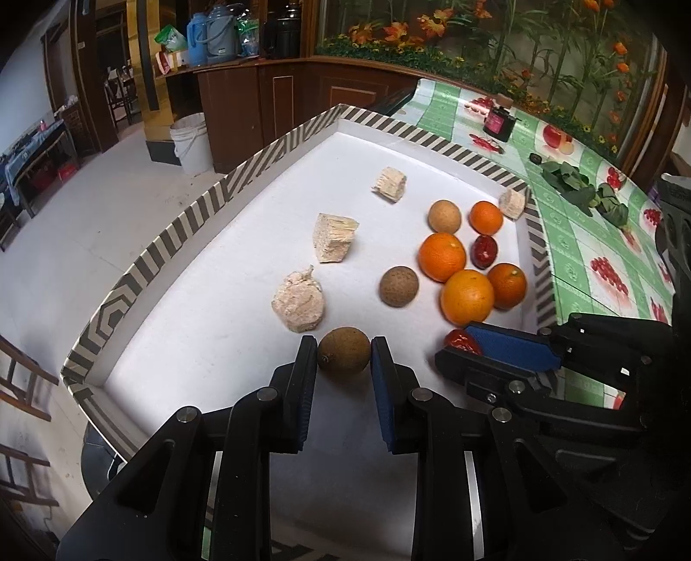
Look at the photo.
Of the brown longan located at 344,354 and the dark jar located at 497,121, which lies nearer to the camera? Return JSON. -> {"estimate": "brown longan"}
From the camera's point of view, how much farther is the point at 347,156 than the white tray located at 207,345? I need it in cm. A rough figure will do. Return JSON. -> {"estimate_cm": 12}
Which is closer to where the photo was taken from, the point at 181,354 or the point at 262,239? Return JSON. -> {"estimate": "point at 181,354"}
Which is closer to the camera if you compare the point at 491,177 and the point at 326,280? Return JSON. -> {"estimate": "point at 326,280"}
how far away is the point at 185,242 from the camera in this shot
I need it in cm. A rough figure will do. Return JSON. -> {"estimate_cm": 13}
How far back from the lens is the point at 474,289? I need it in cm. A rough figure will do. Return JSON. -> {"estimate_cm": 13}
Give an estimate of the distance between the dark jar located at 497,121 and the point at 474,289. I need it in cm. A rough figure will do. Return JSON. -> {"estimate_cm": 44}
